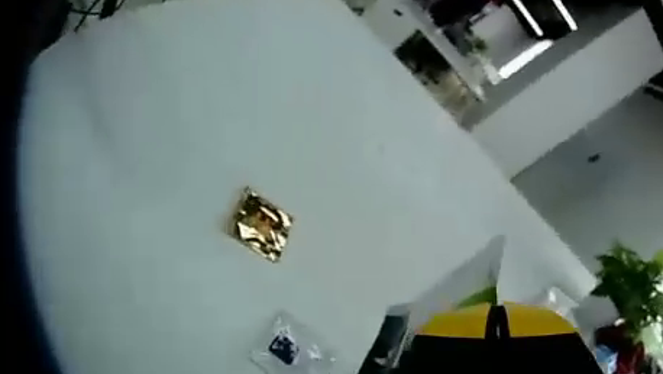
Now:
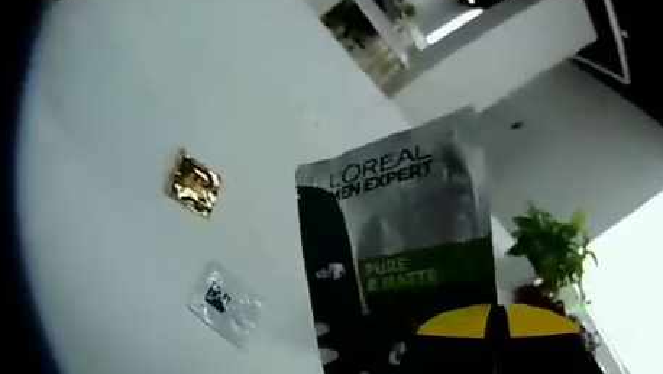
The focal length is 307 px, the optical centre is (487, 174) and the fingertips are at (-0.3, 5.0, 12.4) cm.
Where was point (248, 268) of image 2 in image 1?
[318, 317]
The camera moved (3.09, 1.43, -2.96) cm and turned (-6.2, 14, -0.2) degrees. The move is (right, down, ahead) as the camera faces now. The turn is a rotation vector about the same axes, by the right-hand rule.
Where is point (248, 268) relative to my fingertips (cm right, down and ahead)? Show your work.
In image 1: (318, 317)
Lens distortion: too large to triangulate
Estimated depth: about 22.9 cm
Right of the camera: about -24.3 cm
Down from the camera: about 9.5 cm
Offset = (right, down, depth) - fingertips = (-24.3, 9.5, 22.9) - (-0.3, 5.0, 12.4) = (-24.0, 4.5, 10.5) cm
Between the fingers? no
